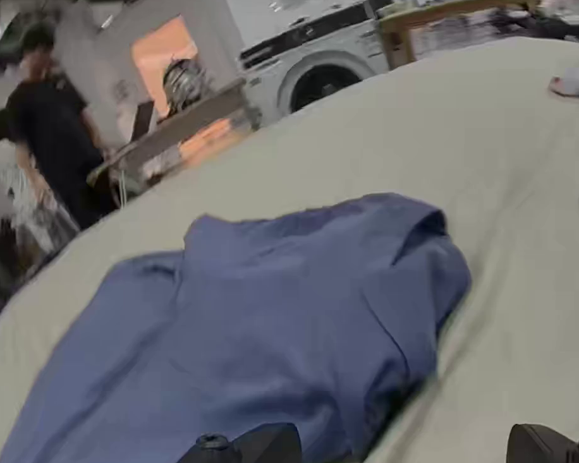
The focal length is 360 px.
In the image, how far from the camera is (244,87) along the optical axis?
1.559 meters

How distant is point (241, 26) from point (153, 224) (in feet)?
21.260

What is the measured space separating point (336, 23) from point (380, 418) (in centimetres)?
156.6

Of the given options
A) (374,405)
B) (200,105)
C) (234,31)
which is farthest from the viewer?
(234,31)

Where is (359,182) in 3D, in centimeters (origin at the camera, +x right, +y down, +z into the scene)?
(7.9, -5.7, 40.7)

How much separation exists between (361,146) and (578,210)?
350 millimetres

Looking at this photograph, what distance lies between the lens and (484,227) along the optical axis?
237 millimetres

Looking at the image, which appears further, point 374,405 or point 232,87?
point 232,87

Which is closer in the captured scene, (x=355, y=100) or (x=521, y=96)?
(x=521, y=96)

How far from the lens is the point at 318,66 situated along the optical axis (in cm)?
148.5

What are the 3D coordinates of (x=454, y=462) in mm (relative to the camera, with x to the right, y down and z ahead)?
(68, 104, 125)

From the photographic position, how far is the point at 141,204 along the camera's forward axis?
1.068 m

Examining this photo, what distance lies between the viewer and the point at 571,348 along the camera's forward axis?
0.130 metres

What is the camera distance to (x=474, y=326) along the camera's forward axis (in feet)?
0.580

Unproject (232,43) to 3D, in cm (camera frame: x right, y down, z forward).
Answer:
(-117.8, -327.3, 591.1)

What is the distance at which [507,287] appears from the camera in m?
0.184

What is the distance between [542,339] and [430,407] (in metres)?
0.069

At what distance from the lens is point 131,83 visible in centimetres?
621.3

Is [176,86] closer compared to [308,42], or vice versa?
[308,42]

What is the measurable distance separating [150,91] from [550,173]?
7282mm

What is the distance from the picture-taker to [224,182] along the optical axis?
2.382 ft

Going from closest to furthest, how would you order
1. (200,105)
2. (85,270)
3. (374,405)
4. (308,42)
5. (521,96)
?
(374,405), (521,96), (85,270), (308,42), (200,105)

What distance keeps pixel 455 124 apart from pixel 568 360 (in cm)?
37.5
